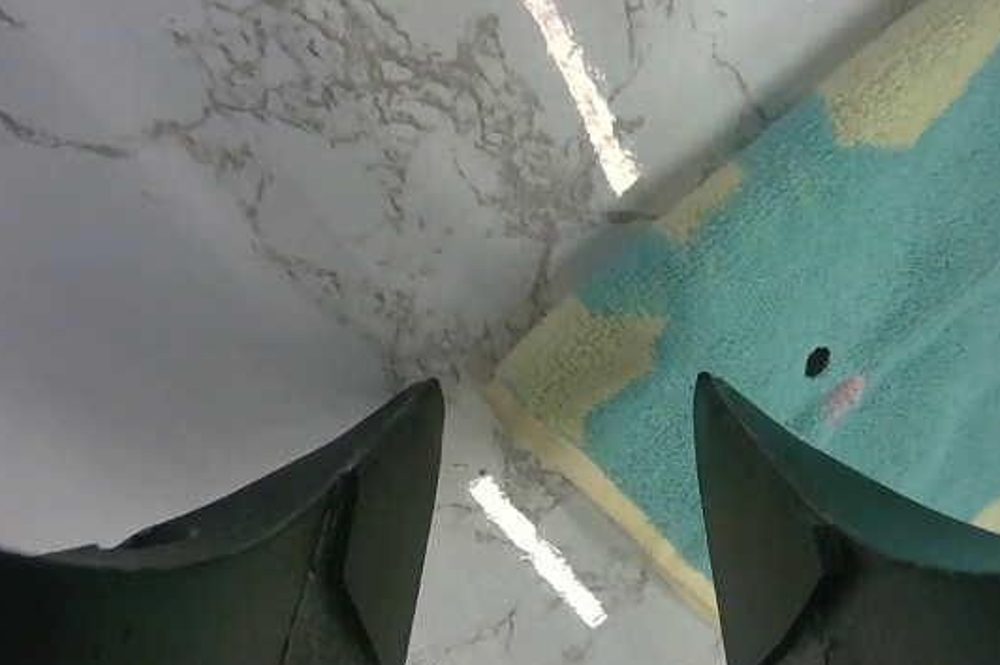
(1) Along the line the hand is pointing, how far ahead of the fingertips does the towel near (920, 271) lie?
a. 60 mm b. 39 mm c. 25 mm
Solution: b.
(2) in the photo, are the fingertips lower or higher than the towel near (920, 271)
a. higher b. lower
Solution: b.
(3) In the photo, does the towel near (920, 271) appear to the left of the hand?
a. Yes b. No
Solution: b.
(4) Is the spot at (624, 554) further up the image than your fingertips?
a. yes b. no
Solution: b.
